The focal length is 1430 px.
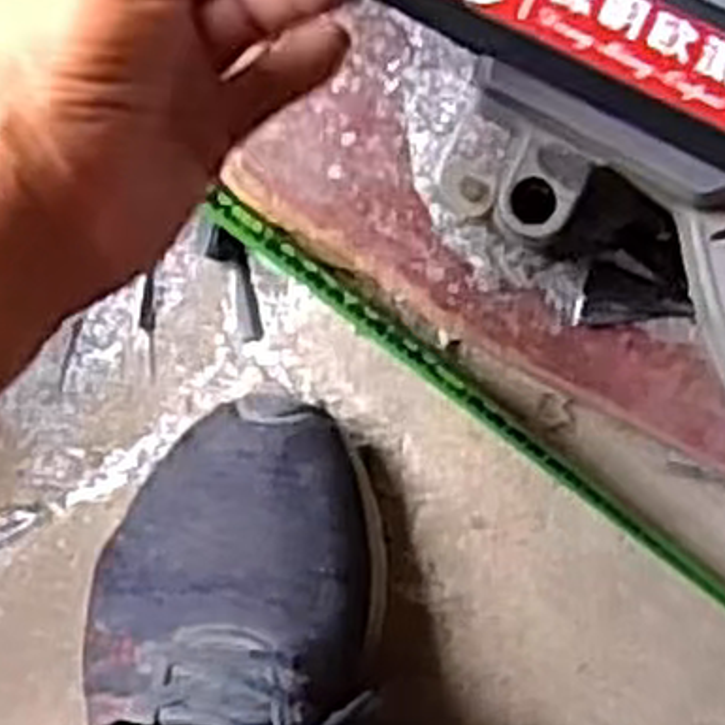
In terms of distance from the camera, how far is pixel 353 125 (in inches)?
21.49

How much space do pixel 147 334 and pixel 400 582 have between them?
0.143 meters

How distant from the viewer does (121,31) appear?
36.7 centimetres

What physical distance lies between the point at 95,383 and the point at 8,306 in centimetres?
23.1

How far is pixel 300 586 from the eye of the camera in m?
0.542

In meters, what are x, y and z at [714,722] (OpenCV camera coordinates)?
(0.147, 0.151, 0.583)

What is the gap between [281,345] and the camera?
1.918 ft

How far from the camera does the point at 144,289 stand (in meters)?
0.589

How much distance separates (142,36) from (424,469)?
258 millimetres

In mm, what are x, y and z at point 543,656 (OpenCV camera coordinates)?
(75, 122, 586)

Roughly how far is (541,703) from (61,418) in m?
0.230

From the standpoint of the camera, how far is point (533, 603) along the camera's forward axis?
583 mm

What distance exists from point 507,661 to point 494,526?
5.8 centimetres

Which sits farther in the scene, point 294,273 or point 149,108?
point 294,273

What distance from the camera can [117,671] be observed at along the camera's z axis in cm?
55.1

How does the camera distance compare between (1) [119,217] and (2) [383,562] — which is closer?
(1) [119,217]

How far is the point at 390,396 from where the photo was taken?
22.92 inches

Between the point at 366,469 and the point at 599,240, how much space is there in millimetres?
136

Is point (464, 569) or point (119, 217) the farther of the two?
point (464, 569)

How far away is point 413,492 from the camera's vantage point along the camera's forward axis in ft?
1.919

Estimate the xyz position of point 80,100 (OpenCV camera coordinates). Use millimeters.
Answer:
(-69, -64, 367)
